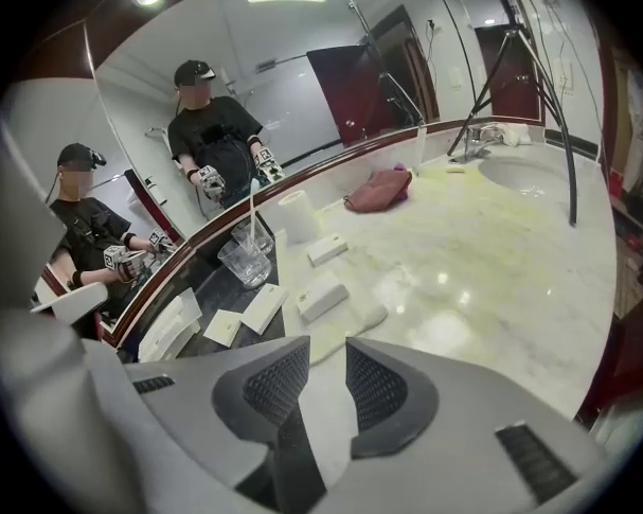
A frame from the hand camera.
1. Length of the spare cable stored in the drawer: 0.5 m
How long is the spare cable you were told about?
The spare cable is 0.5 m long.
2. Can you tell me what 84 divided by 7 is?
It's 12.
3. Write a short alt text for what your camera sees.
A gripper's view of a bathroom-style counter with small white boxes, glasses and a dark red cloth beneath a large mirror.
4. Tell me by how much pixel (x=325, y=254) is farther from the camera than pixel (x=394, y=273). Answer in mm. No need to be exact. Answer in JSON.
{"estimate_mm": 74}
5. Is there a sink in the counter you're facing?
Yes, there is a sink at the far end of the counter.
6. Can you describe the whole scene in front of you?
I'm looking at a glossy, pale marble-look counter with a sink and tap at the far end, a folded dark red cloth, clear glasses and several small white boxes. A large mirror behind it reflects a person in a black cap and dark clothes holding devices in both hands. My dark gripper jaws are at the bottom of the view, and a black tripod stands by the sink.
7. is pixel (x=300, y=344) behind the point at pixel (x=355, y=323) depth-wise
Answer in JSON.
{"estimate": false}
